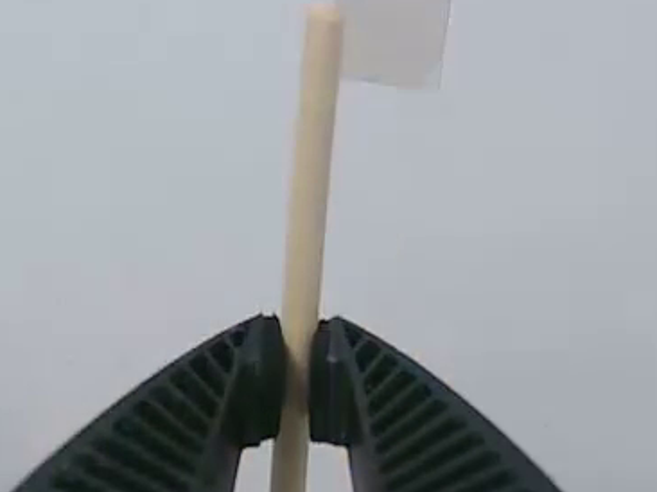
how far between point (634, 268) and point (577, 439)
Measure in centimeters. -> My estimate is 10.0 centimeters.
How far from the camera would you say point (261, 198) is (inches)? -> Close to 17.3 inches.
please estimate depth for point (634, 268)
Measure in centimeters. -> That's 42.4 centimeters.
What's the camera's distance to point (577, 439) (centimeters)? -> 45.1 centimeters or so.
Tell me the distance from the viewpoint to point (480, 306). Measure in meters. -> Looks like 0.439 meters.
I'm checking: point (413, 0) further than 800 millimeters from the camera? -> nope
